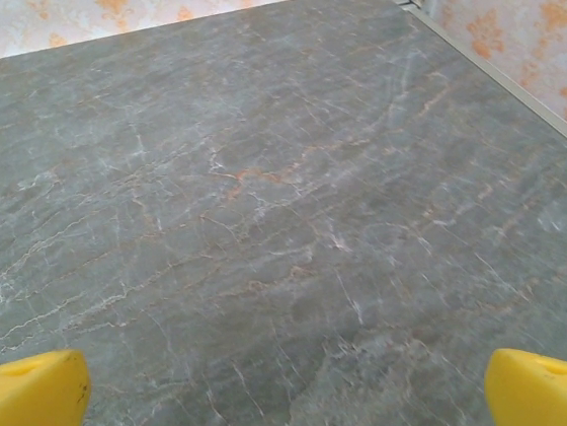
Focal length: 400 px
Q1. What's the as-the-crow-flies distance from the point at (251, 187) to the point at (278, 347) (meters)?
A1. 0.107 meters

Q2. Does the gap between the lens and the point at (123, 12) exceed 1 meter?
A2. nope

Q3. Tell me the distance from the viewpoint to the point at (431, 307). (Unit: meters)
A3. 0.187 meters

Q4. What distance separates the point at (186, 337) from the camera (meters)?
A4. 0.188 meters

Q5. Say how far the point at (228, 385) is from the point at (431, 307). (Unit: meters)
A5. 0.101 meters

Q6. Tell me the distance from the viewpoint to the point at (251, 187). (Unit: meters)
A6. 0.251 meters

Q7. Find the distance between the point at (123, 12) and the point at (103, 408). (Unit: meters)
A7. 0.413 meters

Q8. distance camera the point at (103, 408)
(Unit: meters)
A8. 0.169 meters

